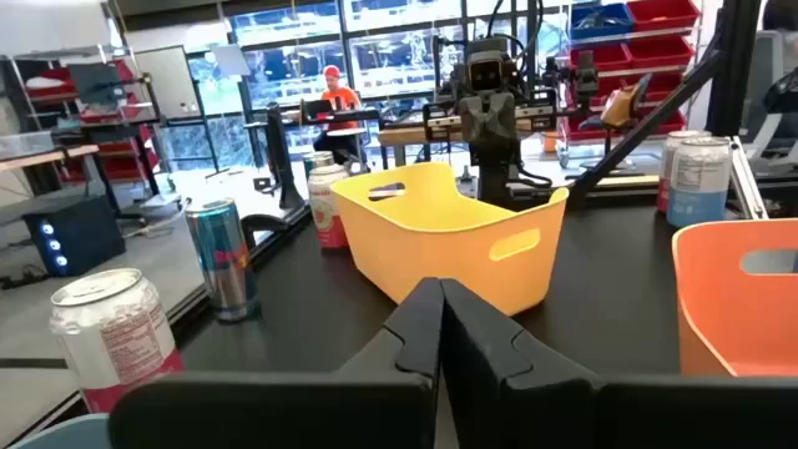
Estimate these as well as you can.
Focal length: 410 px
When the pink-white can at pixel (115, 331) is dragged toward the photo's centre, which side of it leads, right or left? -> Right
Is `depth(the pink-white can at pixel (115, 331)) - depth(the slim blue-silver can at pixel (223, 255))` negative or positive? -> Negative
